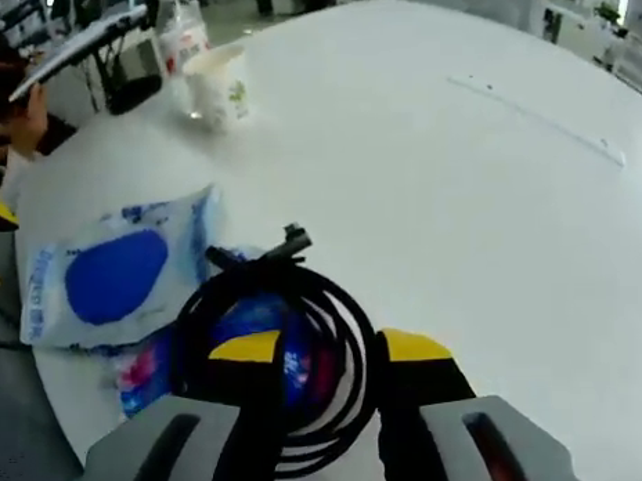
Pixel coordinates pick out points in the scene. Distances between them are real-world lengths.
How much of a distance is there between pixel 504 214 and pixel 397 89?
8.22 inches

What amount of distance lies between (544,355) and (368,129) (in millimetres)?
246

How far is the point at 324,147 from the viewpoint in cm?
25.6

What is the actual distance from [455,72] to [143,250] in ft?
1.453

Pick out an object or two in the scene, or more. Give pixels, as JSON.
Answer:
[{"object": "glossy black coiled cable", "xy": [280, 340]}]

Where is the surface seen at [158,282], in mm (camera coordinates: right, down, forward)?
(-110, 32, 177)

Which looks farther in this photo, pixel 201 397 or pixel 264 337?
pixel 264 337

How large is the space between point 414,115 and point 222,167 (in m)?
0.204

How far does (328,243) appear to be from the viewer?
0.646 ft

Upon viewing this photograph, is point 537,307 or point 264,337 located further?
point 537,307

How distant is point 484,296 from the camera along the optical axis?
6.47 inches

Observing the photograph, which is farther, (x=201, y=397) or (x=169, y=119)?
(x=169, y=119)

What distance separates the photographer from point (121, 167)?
0.269 m

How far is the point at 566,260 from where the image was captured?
0.167m

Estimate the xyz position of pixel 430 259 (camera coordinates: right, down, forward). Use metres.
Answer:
(0.072, 0.014, 0.184)

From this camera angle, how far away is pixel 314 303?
137mm

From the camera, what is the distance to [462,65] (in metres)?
0.360

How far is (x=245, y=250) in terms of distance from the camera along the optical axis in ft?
0.647
